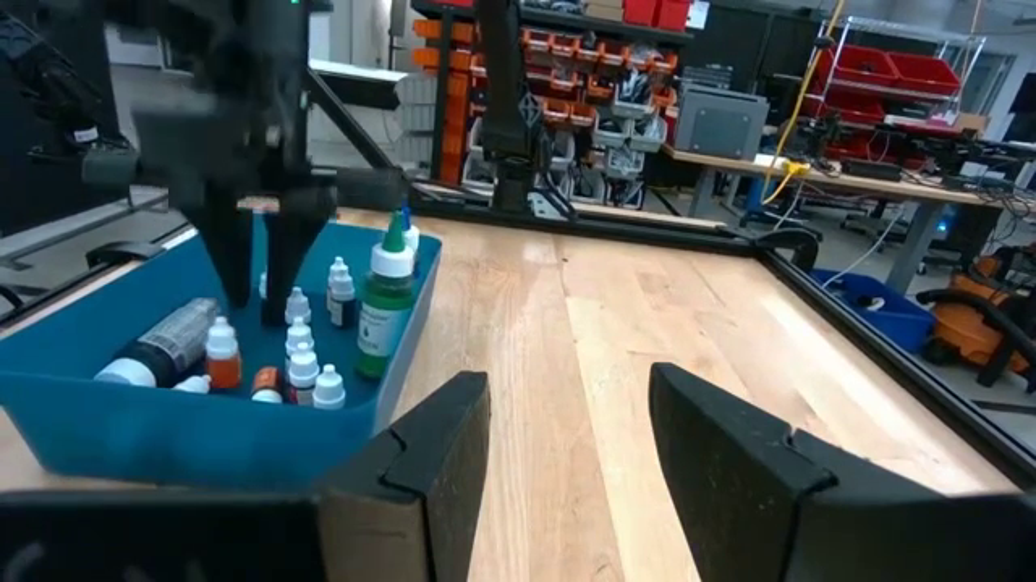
Set the gripper width for the taller green bottle at column 390, row 296: how wide is it in centimeters?
3.4 centimeters.
How far away from the viewer does the tray at column 114, row 430 sit in centimeters?
23.5 centimeters.
Longest visible extent of the taller green bottle at column 390, row 296 in centimeters?
11.8 centimeters.
Please tell me the depth of the taller green bottle at column 390, row 296 as seen from the camera. In centimeters, please.
35.0 centimeters.
